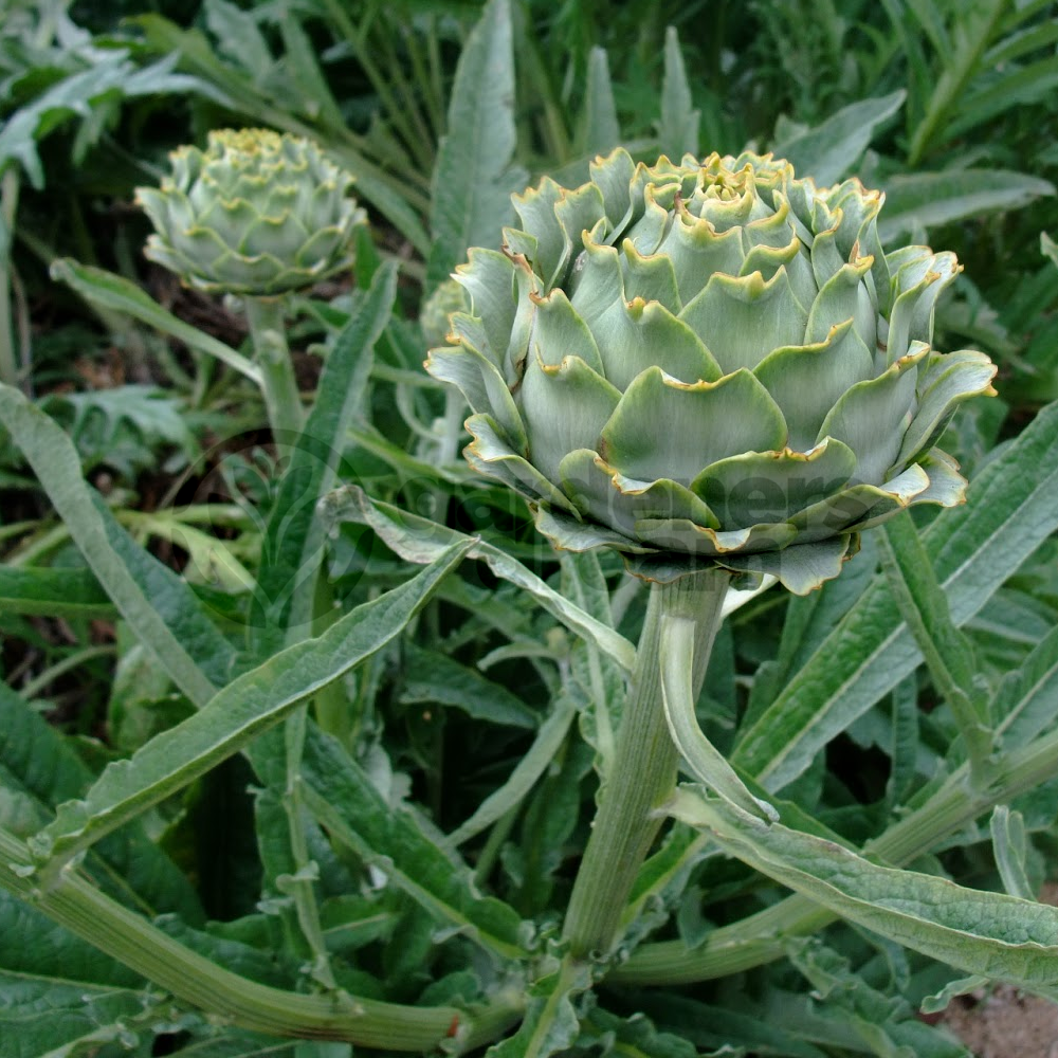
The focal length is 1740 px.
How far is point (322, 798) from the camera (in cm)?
43.8
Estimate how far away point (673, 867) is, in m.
0.437
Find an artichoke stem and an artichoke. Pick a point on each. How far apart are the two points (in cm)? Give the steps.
Artichoke stem: at (639, 768), depth ≈ 37.9 cm
Artichoke: at (710, 365), depth ≈ 32.0 cm
Difference in the image plane ≈ 8.3 cm
Depth difference = 37.9 − 32.0 = 5.9 cm
Straight-line distance = √(difference in the image plane² + depth difference²) = √(8.3² + 5.9²) = 10.2 cm
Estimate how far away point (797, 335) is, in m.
0.327
